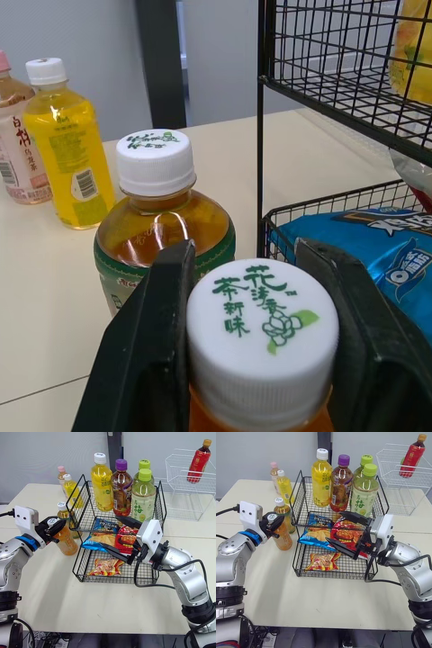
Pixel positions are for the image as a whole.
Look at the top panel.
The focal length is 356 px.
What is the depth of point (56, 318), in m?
0.260
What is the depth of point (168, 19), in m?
0.597
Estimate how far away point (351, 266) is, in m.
0.076
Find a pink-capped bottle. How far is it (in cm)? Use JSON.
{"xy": [7, 136], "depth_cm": 34.8}
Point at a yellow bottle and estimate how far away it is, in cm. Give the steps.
Location: (70, 148)
Edge pixels: (43, 58), (92, 228)
Size in the image = √((92 − 43)² + (228 − 58)²) = 177 px
Actual size ≈ 15.4 cm
Depth = focal length × actual size / size in the image = 356 × 15.4 / 177 = 31.0 cm
